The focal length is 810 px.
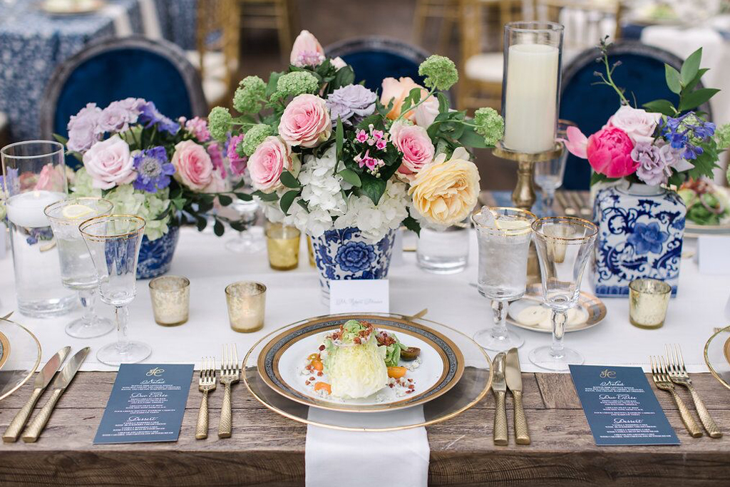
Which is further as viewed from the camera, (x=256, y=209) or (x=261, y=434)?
(x=256, y=209)

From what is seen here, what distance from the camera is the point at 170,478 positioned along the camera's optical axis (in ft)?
3.35

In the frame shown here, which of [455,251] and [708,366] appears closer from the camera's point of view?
[708,366]

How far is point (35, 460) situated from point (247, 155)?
0.53 metres

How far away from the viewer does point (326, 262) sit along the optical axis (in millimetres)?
1350

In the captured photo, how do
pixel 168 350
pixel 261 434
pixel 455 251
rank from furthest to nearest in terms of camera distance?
pixel 455 251 > pixel 168 350 > pixel 261 434

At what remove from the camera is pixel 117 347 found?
4.05ft

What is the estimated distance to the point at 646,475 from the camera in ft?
3.32

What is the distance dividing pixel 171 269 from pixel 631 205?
2.77 ft

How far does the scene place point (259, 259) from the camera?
5.26ft

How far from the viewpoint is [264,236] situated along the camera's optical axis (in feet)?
5.67

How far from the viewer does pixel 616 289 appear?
1419 mm

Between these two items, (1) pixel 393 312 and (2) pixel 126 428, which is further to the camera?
(1) pixel 393 312

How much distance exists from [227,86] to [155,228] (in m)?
2.72

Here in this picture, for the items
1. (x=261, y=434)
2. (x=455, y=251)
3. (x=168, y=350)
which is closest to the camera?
(x=261, y=434)

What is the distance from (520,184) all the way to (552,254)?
1.28 ft

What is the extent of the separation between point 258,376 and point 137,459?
0.19m

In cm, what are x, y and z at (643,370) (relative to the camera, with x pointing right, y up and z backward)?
(41, -18, -119)

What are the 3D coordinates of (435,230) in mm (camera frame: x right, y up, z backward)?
(122, 22, -1416)

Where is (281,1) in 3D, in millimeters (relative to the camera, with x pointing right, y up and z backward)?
(-645, 1876, -6316)

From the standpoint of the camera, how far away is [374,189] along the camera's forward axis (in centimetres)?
119

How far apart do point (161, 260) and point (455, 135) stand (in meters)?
0.60

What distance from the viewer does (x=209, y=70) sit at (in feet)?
13.4
